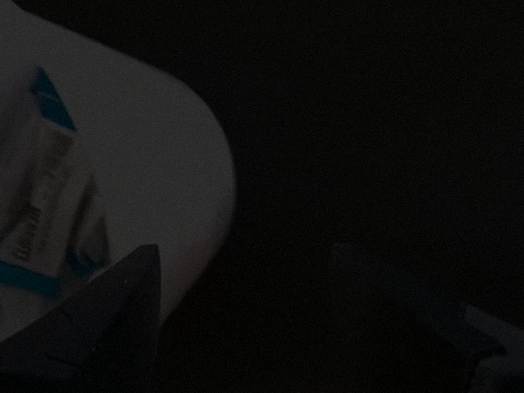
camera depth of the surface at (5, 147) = 19.7cm.
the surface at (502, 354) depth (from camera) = 6.5cm.
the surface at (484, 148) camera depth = 19.2cm.
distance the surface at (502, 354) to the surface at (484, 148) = 14.3cm.
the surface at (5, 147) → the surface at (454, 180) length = 18.5cm.
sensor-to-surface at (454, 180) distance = 19.7cm.
